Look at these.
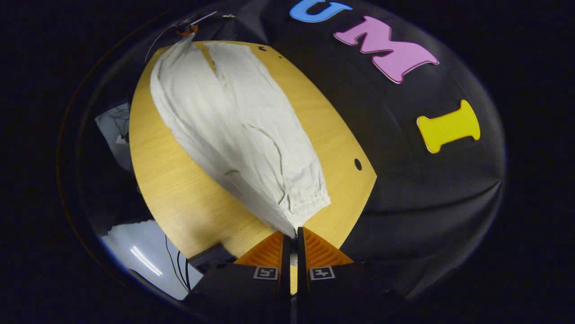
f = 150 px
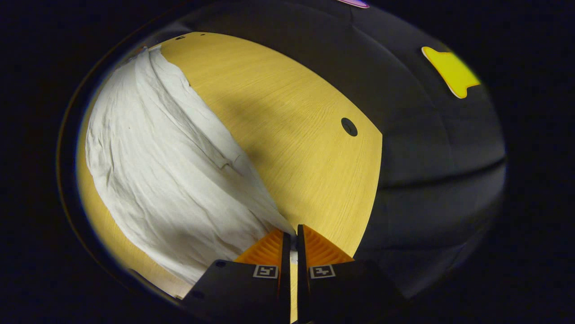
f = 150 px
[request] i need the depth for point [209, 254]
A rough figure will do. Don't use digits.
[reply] four inches
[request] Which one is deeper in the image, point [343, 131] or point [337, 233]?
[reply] point [343, 131]
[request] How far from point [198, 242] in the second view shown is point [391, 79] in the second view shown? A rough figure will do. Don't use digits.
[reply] twenty-two inches
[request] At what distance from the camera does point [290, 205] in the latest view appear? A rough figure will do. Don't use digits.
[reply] seven inches
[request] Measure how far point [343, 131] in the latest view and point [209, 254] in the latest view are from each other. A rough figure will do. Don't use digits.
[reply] thirteen inches
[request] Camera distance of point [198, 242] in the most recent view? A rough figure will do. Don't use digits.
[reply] four inches
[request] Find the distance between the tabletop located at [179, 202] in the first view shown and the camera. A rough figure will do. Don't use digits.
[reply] six inches
